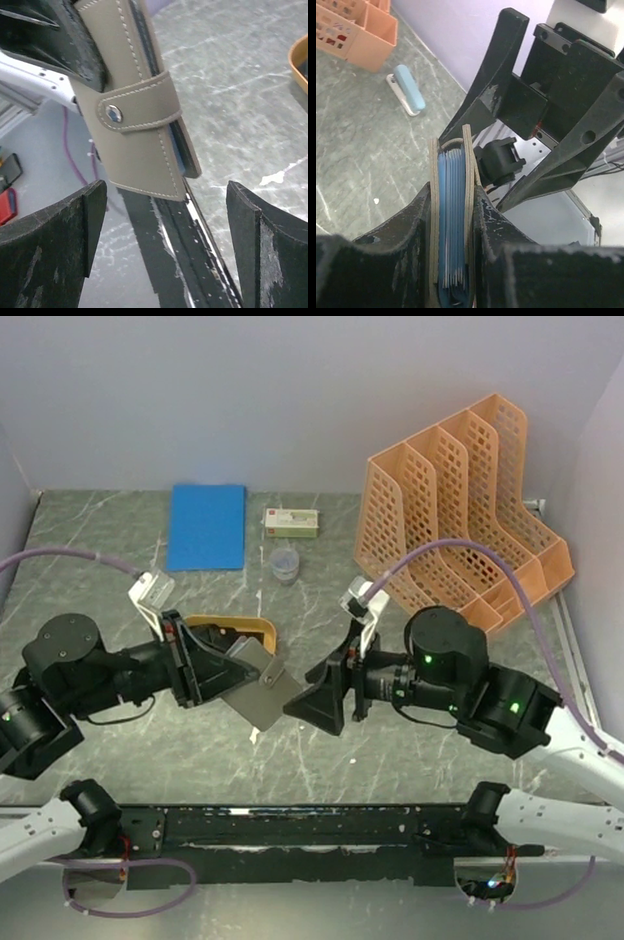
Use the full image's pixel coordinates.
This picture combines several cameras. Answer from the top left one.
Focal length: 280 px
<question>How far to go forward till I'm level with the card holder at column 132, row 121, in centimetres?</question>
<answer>1.7 centimetres from the fingertips.</answer>
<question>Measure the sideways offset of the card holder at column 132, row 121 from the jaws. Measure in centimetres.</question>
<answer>Something like 1.6 centimetres to the left.</answer>
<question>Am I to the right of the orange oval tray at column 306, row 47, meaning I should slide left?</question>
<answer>no</answer>
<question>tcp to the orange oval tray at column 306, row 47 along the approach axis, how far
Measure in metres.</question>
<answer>0.332 metres ahead.</answer>
